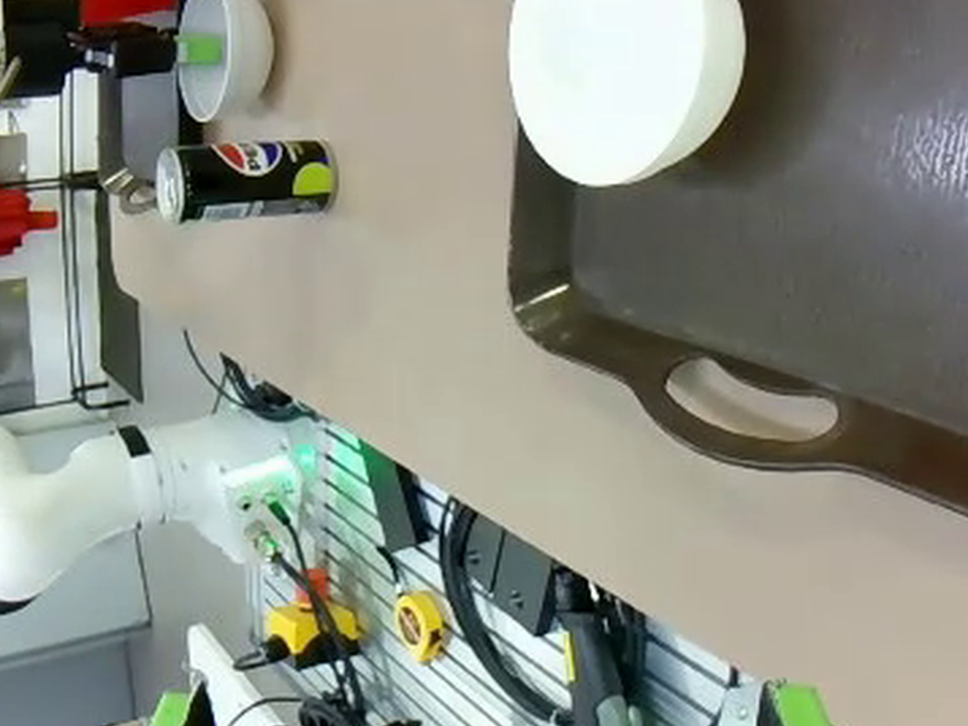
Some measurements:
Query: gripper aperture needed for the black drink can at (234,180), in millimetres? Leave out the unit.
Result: 50
